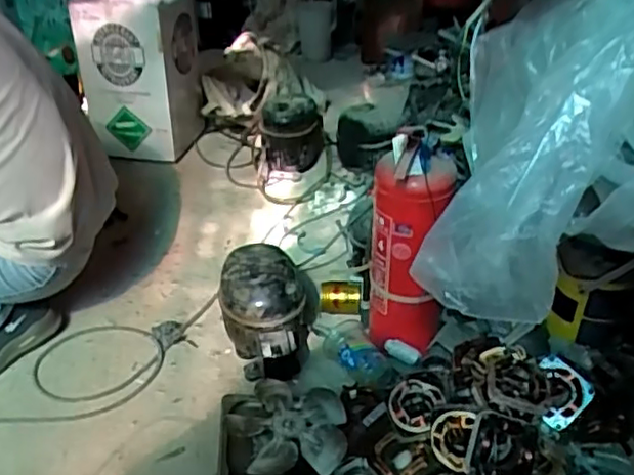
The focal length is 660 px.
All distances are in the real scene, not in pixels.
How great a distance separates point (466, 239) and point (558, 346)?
0.640m

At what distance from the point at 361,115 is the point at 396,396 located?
78.7 cm

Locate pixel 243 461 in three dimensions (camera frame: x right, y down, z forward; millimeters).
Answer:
(-104, 316, 922)

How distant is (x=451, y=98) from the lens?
184.4cm

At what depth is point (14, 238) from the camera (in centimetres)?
97.7

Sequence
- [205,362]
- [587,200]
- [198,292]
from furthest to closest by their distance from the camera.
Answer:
[198,292] → [205,362] → [587,200]

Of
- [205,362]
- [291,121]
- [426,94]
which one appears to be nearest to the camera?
[205,362]

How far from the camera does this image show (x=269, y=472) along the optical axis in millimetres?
895

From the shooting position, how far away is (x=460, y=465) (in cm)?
86.2

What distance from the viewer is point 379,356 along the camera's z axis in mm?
1105

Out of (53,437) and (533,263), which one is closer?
(533,263)

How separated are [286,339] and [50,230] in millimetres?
405

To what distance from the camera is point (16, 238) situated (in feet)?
3.212

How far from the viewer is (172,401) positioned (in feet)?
3.504

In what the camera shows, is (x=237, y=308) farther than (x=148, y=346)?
No

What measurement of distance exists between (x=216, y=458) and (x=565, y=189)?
682mm

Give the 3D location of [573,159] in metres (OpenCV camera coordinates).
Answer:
(0.216, -0.066, 0.565)

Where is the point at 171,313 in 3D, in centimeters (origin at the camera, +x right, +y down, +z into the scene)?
(-27.8, 14.6, 124.2)

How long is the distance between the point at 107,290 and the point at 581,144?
39.48 inches

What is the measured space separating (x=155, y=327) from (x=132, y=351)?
0.068 m

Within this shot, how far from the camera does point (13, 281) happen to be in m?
1.022

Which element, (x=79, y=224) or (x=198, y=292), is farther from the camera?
(x=198, y=292)

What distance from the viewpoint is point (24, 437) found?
1.013 meters
